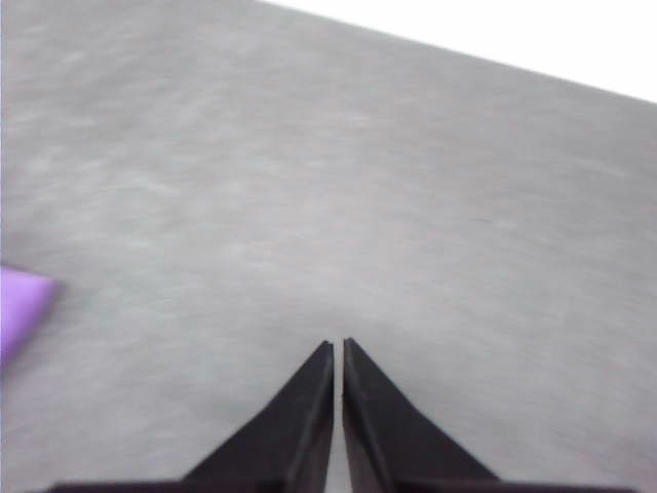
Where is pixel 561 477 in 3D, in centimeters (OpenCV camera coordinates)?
(16.4, 17.1, 34.3)

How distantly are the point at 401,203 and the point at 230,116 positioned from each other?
0.224 metres

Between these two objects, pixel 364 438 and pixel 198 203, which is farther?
pixel 198 203

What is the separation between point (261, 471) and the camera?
0.225ft

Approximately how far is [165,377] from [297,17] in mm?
535

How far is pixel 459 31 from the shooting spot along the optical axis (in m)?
0.639

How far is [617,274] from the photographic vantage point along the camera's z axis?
1.498 feet

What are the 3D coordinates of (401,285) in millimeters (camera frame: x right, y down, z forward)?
(59, 37, 426)

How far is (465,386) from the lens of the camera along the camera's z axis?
1.234 ft

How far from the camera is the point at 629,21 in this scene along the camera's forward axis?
0.566 m

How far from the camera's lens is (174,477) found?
318 mm

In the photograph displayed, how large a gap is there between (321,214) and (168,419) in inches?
9.00

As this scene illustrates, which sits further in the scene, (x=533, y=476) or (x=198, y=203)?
(x=198, y=203)

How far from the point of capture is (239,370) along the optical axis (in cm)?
36.6

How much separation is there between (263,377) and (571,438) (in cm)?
24.3

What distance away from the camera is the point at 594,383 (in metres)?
0.388

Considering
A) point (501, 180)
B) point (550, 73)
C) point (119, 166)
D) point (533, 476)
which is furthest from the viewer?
point (550, 73)

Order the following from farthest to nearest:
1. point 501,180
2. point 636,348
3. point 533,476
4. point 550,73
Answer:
point 550,73, point 501,180, point 636,348, point 533,476

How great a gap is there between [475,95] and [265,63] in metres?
0.276

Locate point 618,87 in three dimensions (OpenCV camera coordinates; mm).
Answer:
(382, -214, 633)

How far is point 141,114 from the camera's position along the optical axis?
0.524 metres

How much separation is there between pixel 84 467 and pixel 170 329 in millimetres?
111

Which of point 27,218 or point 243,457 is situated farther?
point 27,218
